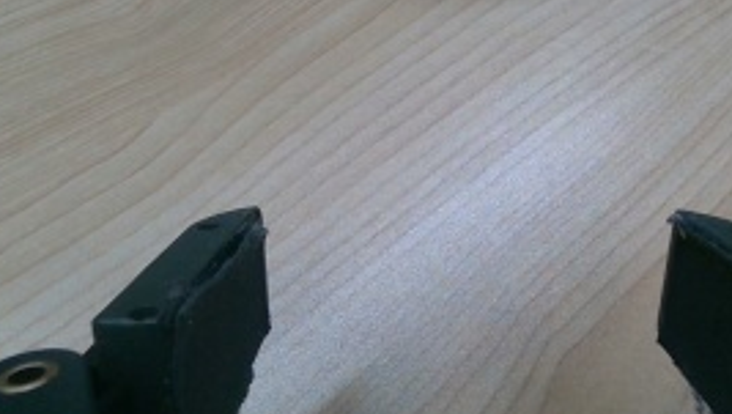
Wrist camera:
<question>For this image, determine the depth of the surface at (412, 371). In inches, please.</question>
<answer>about 4.8 inches</answer>
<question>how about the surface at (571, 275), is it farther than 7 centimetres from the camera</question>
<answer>yes</answer>
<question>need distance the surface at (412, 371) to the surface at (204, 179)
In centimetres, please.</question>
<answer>about 7.4 centimetres</answer>
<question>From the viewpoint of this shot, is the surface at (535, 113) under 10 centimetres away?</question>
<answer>no</answer>
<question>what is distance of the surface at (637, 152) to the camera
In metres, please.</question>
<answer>about 0.147 metres</answer>
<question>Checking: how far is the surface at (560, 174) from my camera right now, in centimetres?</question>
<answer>about 14.6 centimetres</answer>
